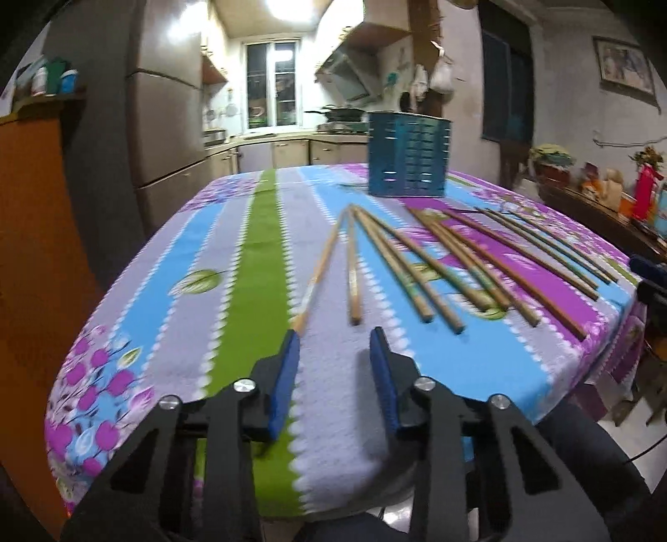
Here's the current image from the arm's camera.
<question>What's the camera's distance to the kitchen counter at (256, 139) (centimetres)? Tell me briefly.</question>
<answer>The kitchen counter at (256, 139) sits 254.8 centimeters from the camera.</answer>
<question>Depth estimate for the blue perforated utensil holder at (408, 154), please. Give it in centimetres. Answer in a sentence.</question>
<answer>The range from the camera to the blue perforated utensil holder at (408, 154) is 35.6 centimeters.</answer>
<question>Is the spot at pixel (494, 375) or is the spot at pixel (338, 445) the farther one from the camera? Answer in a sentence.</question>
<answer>Looking at the spot at pixel (494, 375) and the spot at pixel (338, 445), the one further back is the spot at pixel (494, 375).</answer>
